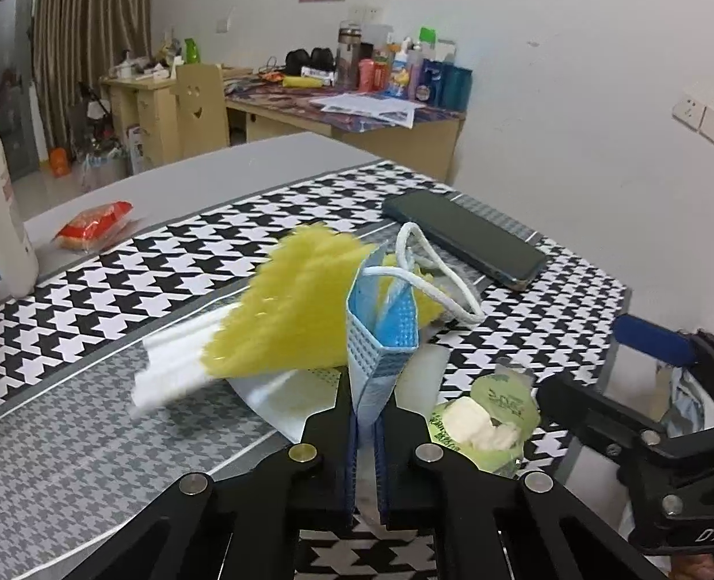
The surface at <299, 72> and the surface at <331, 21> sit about 33.0 cm from each other.
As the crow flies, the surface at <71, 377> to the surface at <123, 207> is 17.5 cm.
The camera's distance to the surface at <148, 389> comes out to 15.1 cm.
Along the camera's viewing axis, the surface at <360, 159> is 47.0 cm out.
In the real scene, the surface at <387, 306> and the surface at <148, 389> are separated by 13.7 cm, point to point.
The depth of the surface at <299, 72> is 106.6 cm.
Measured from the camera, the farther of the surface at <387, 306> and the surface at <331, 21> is the surface at <331, 21>.
